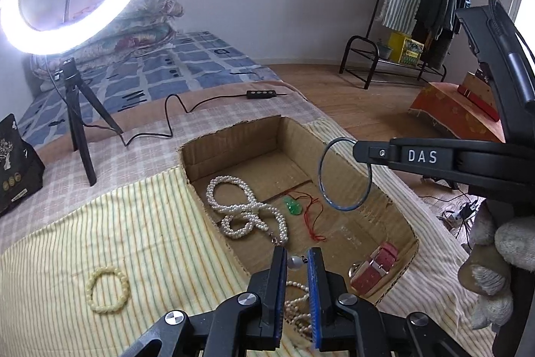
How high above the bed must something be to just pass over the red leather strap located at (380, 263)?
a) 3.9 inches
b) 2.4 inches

b) 2.4 inches

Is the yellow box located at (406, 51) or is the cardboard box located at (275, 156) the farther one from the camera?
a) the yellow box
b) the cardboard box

a) the yellow box

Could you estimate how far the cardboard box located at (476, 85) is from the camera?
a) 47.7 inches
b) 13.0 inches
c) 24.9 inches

a) 47.7 inches

